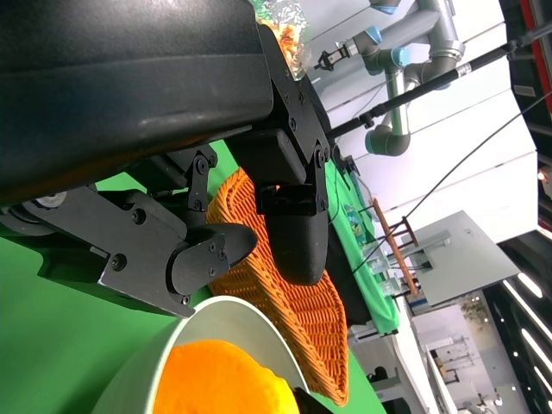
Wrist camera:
camera to the orange wicker basket at x=290, y=318 distance pls
I need it in cm.
=> 34.6 centimeters.
Checking: how far is the bowl at x=250, y=325 from my camera right now (cm)?
=> 28.2 centimeters.
camera to the spot at pixel x=95, y=227 longer than camera to the spot at pixel x=304, y=230?
=> Nope.
100 centimeters: is the spot at pixel x=392, y=203 farther than that from the camera?
=> Yep.
Straight-line distance, the bowl at x=250, y=325 to the orange wicker basket at x=290, y=318 (cm)?
=> 7.4 centimeters.
